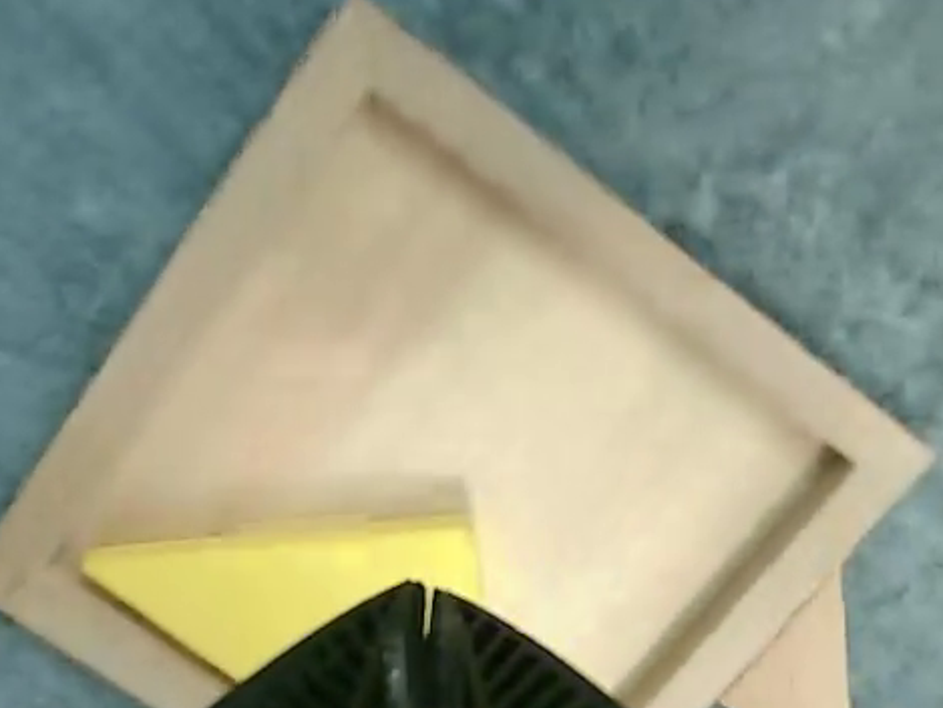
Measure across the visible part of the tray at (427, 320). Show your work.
Physical span ≈ 12.0 cm
Opposite edges: (158, 287), (711, 703)
Span in pixels = √((711 - 158)² + (703 - 287)²) = 692 px
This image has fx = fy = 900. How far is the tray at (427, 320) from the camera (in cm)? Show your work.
Distance from the camera = focal length × physical span / span in pixels = 900 × 12.0 / 692 = 15.6 cm
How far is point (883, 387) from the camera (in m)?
0.162
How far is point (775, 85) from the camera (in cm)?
15.1
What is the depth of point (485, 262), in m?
0.155
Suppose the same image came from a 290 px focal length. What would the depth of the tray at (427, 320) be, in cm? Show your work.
Distance from the camera = focal length × physical span / span in pixels = 290 × 12.0 / 692 = 5.0 cm
